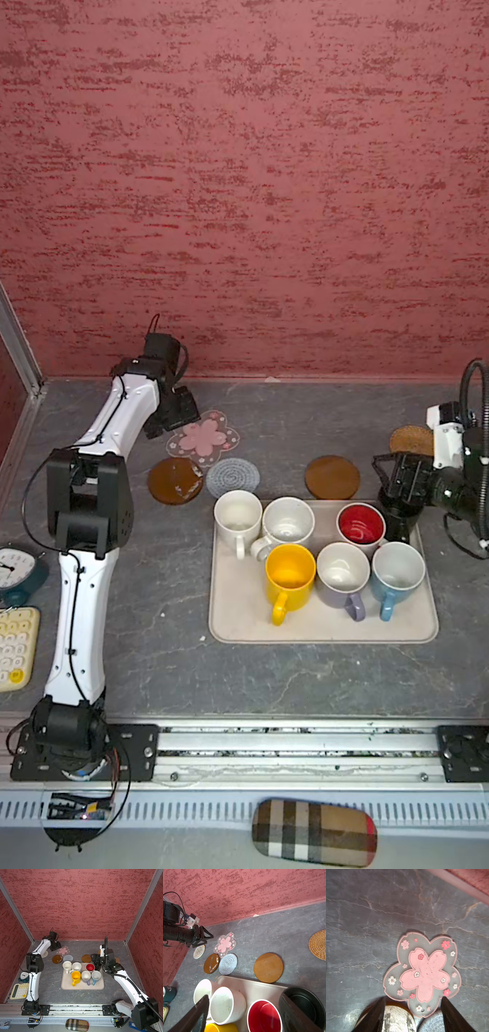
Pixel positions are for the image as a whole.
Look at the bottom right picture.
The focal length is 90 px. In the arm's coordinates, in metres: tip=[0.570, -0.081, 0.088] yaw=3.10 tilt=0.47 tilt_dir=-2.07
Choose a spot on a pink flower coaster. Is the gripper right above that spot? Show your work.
Pink flower coaster: at (422, 970)
Where the gripper would land: (404, 977)
Error right in the picture ~ 0.035 m
Error up in the picture ~ 0.010 m
Picture right, in the arm's axes = (cos(yaw), sin(yaw)) = (cos(3.10), sin(3.10)) = (-0.999, 0.042)
Picture up, in the arm's axes = (-sin(yaw), cos(yaw)) = (-0.042, -0.999)
Move = error right * picture right + error up * picture up = 0.035 * (-0.999, 0.042) + 0.010 * (-0.042, -0.999) = (-0.035, -0.009) m
Goal = tip + move = (0.570, -0.081) + (-0.035, -0.009) = (0.535, -0.090) m
Length of the move = sqrt((-0.035)**2 + (-0.009)**2) = 0.036 m
Lined up (within 0.02 m)? 0.036 >= 0.02, so no
